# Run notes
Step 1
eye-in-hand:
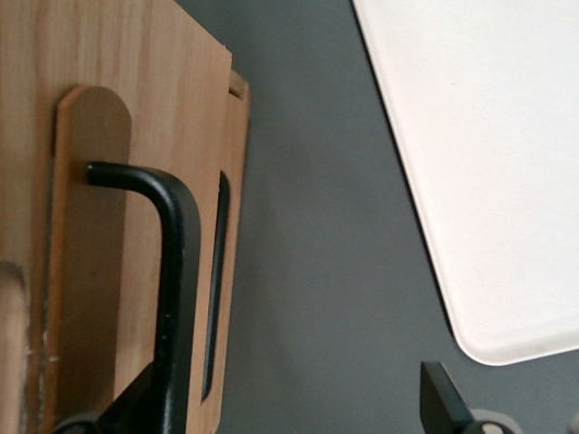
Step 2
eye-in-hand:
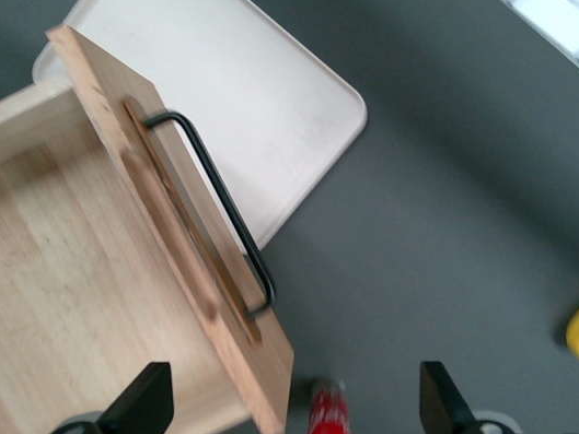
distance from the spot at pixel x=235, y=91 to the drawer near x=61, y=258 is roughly thirty centimetres
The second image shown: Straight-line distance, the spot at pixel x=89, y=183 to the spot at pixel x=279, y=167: twenty-six centimetres.
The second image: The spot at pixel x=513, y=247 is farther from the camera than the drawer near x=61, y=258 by seventeen centimetres.
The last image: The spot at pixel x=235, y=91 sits fifty-seven centimetres from the camera.
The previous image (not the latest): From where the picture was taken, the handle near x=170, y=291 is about twelve centimetres away.
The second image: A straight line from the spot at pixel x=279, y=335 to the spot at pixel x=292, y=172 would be twenty-four centimetres long.
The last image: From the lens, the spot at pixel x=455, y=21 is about fifty-four centimetres away.
